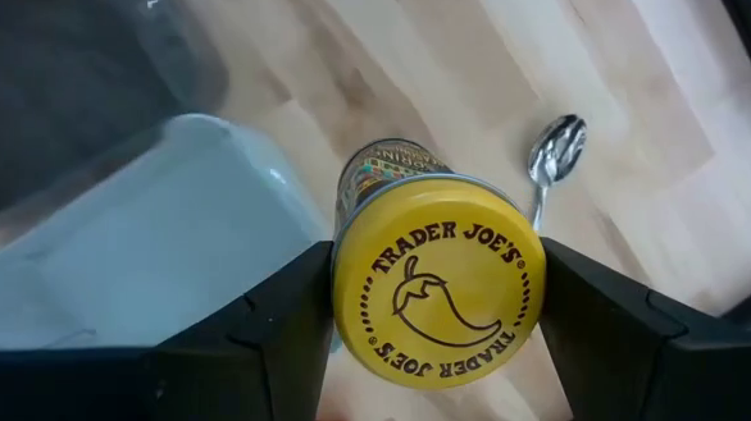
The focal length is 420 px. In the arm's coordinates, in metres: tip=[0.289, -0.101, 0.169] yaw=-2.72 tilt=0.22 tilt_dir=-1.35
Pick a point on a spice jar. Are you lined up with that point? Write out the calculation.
Spice jar: at (387, 169)
Going straight down, the gripper lands at: (441, 261)
Offset right in the image ≈ -0.013 m
Offset up in the image ≈ 0.021 m
Image right, in the arm's axes = (cos(yaw), sin(yaw)) = (cos(-2.72), sin(-2.72)) = (-0.912, -0.409)
Image up, in the arm's axes = (-sin(yaw), cos(yaw)) = (0.409, -0.912)
Move = offset right × image right + offset up × image up = -0.013 × (-0.912, -0.409) + 0.021 × (0.409, -0.912) = (0.020, -0.014) m
New position = tip + move = (0.289, -0.101) + (0.020, -0.014) = (0.309, -0.115) m
Distance to move = √(0.020² + (-0.014)²) = 0.024 m
Lined up (within 0.02 m)? 0.024 ≥ 0.02, so no
